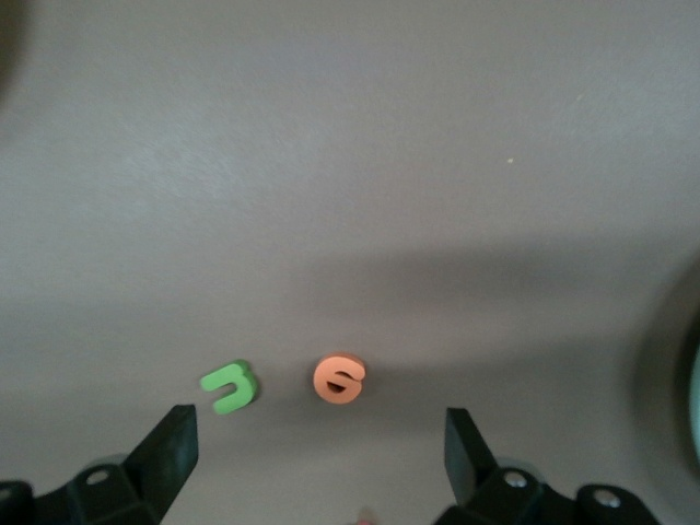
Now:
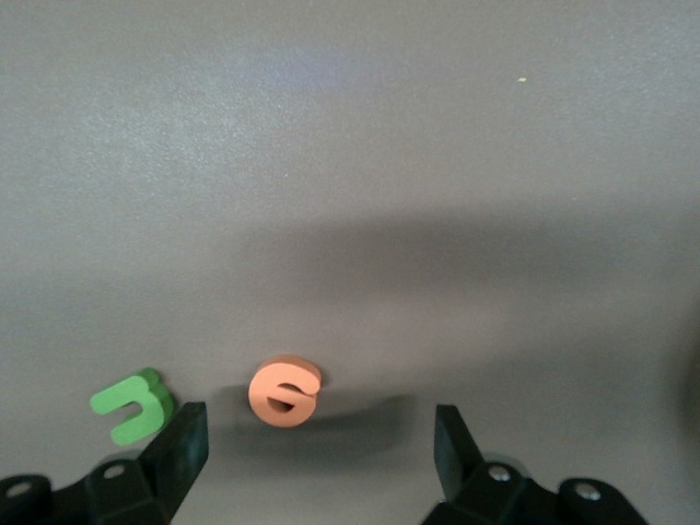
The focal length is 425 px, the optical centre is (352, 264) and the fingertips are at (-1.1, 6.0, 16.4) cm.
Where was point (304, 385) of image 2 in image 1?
[354, 373]
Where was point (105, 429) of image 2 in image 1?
[210, 401]
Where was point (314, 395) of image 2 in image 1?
[360, 380]
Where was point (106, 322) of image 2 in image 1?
[212, 325]
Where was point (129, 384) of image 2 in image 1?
[228, 370]
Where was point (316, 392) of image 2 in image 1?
[362, 378]
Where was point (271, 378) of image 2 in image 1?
[330, 368]
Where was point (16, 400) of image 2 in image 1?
[147, 380]
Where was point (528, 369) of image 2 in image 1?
[519, 365]
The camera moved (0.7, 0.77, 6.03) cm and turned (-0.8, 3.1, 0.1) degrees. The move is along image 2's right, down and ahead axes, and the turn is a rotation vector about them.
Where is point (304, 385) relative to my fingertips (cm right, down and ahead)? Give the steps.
In image 1: (354, 373)
Lens distortion: small
With the camera's turn undone = (354, 373) rotated by (0.8, -3.1, -0.1) degrees = (331, 367)
Shift in x = 331 - 304 = 27 px
Pixels from centre = 331 - 352 = -21 px
Depth = (focal length × move right - pixels from centre × move ahead) / shift = (425 × 0.7 - (-21) × 6.03) / 27 = (297.5 - (-126.63)) / 27 = 424.13 / 27 = 15.7 cm
Right of the camera = (x - centre x) × depth / focal length = (304 - 352) × 15.7 / 425 = -1.8 cm
Down from the camera = (y - centre y) × depth / focal length = (385 - 264) × 15.7 / 425 = 4.5 cm
From the fingertips = (right, down, depth) - fingertips = (-1.8, 4.5, 15.7) - (-1.1, 6.0, 16.4) = (-0.7, -1.5, -0.7) cm
Between the fingers? maybe
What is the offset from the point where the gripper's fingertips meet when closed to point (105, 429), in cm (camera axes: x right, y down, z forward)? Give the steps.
In image 1: (210, 401)
Lens distortion: small
With the camera's turn undone = (210, 401) rotated by (0.8, -3.1, -0.1) degrees = (185, 397)
Shift in x = 185 - 105 = 80 px
Pixels from centre = 185 - 352 = -167 px
Depth = (focal length × move right - pixels from centre × move ahead) / shift = (425 × 0.7 - (-167) × 6.03) / 80 = (297.5 - (-1007.01)) / 80 = 1304.51 / 80 = 16.3 cm
Right of the camera ≈ -9.6 cm
Down from the camera ≈ 6.5 cm
From the fingertips = (right, down, depth) - fingertips = (-9.6, 6.5, 16.3) - (-1.1, 6.0, 16.4) = (-8.5, 0.5, -0.1) cm
Between the fingers? no
